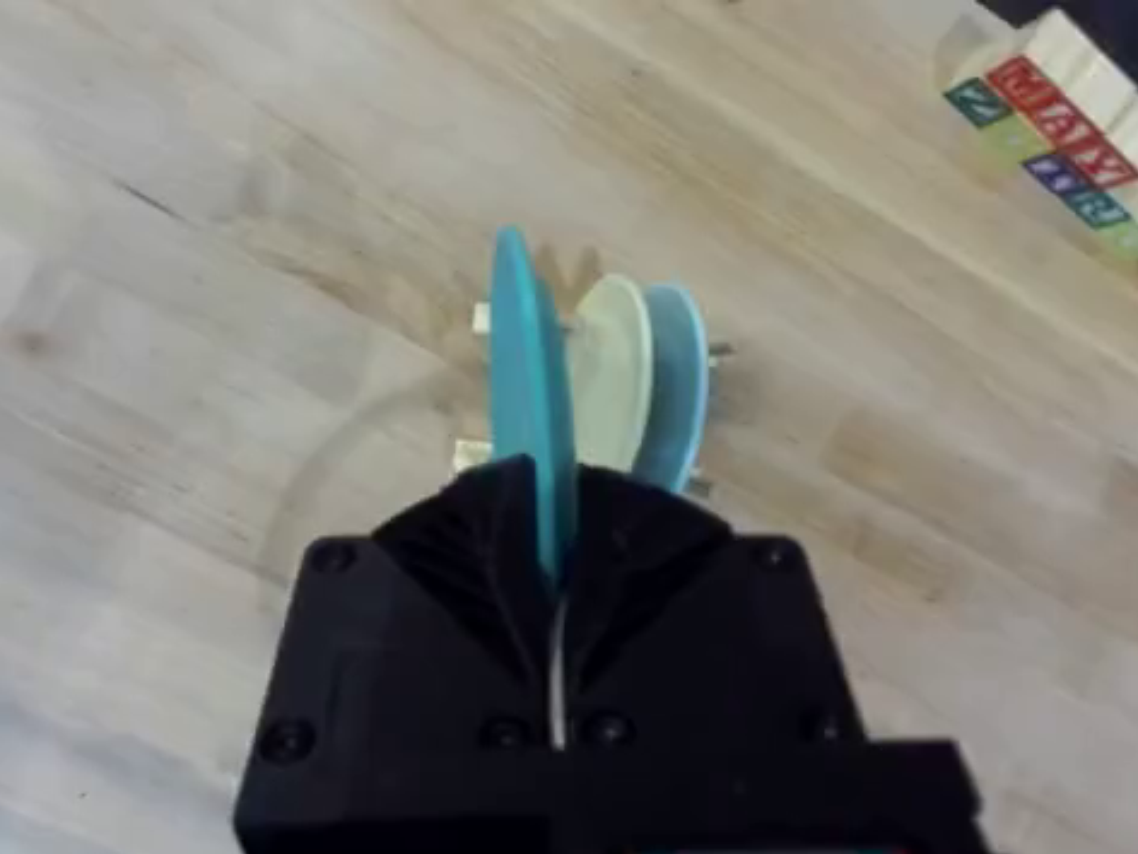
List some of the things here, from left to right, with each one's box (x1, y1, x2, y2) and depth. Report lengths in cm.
1. pale yellow plate: [567, 275, 653, 473], 37.7 cm
2. light blue plate: [634, 285, 709, 492], 35.0 cm
3. wooden letter block: [945, 77, 1013, 128], 47.2 cm
4. wooden letter block: [979, 113, 1051, 164], 47.9 cm
5. wooden letter block: [986, 55, 1058, 111], 44.3 cm
6. wooden letter block: [1022, 154, 1090, 198], 48.3 cm
7. wooden letter block: [1027, 94, 1102, 150], 45.1 cm
8. wooden letter block: [1063, 191, 1131, 229], 48.7 cm

